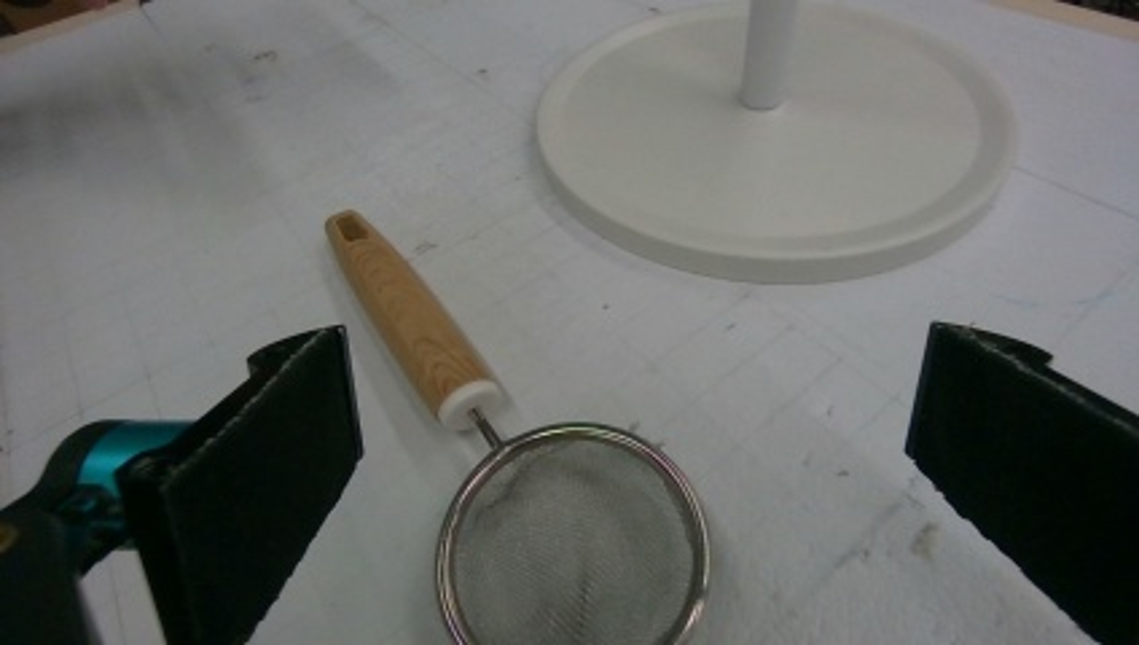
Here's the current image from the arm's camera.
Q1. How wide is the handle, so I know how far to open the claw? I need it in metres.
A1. 0.023 meters

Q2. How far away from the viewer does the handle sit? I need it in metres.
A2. 0.192 meters

